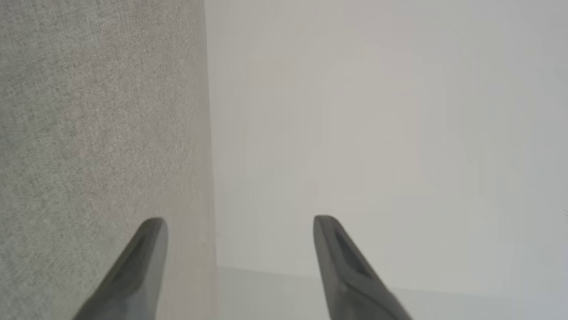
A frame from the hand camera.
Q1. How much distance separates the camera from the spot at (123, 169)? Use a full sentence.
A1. The camera sees the spot at (123, 169) at a depth of 197 millimetres.

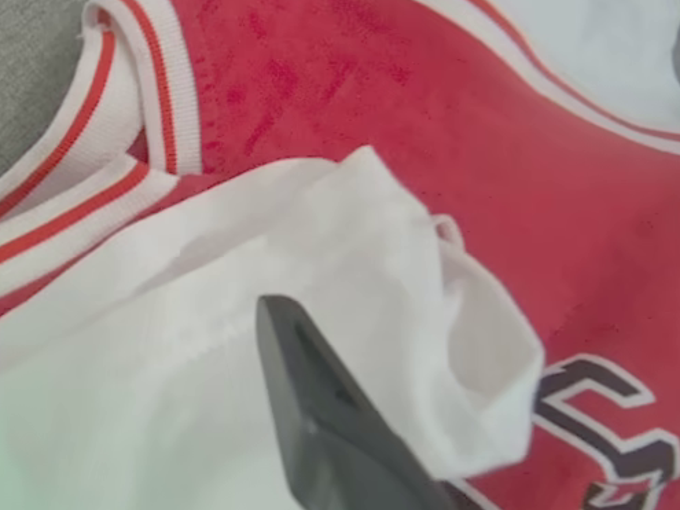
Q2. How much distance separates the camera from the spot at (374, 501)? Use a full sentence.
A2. The camera sees the spot at (374, 501) at a depth of 74 millimetres.

